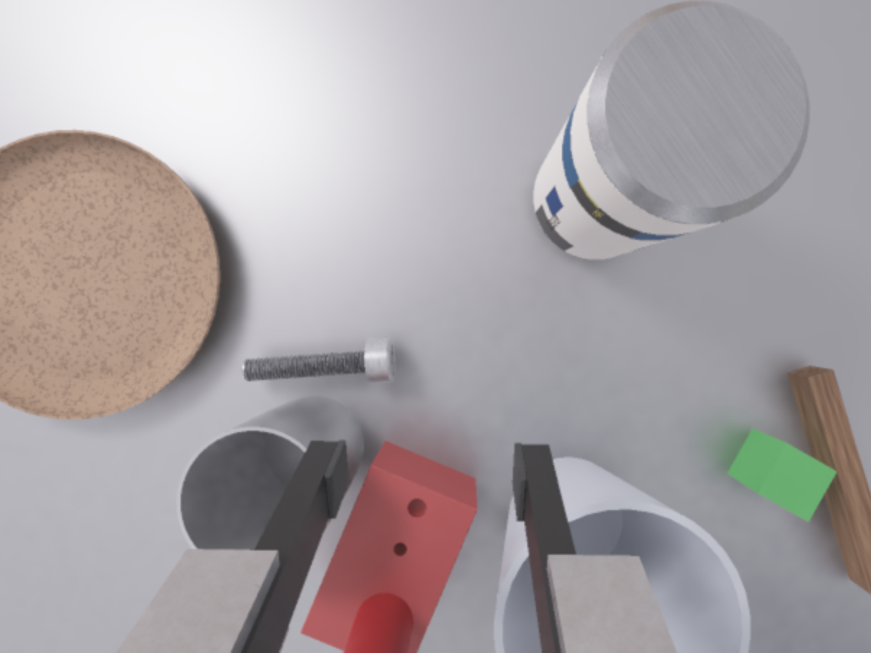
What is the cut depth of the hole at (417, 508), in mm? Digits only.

6

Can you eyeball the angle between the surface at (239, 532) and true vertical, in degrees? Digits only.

1

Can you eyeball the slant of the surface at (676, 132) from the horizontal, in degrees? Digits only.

0

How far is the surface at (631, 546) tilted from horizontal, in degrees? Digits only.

81

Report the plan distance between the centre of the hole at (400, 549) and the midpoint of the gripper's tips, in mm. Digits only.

70

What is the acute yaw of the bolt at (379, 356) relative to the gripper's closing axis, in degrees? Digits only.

5

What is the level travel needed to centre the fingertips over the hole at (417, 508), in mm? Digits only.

50

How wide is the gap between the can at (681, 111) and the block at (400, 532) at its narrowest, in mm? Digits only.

130

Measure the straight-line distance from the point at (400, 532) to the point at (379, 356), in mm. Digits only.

81

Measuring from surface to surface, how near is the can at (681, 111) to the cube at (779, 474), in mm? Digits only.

118

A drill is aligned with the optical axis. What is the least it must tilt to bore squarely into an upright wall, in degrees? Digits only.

86

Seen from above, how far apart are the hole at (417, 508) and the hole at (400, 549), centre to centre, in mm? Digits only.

20

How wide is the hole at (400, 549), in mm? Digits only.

6

